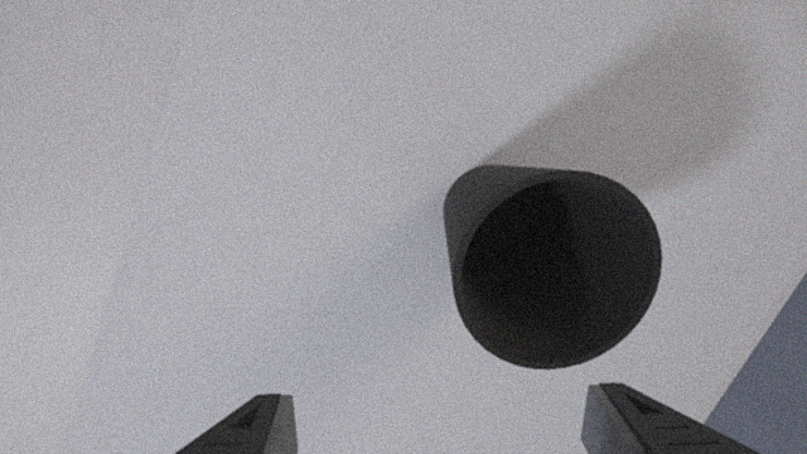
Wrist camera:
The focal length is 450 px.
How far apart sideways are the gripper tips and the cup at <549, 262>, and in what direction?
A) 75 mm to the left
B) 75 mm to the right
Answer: B) 75 mm to the right
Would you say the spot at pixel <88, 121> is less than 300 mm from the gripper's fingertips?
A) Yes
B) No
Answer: A) Yes
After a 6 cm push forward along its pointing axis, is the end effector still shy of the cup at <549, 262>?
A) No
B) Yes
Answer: B) Yes
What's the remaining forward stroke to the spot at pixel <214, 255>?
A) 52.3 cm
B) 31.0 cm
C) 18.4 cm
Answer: C) 18.4 cm
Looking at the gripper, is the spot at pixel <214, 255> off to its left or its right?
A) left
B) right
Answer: A) left
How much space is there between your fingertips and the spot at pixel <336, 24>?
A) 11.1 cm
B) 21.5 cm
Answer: B) 21.5 cm
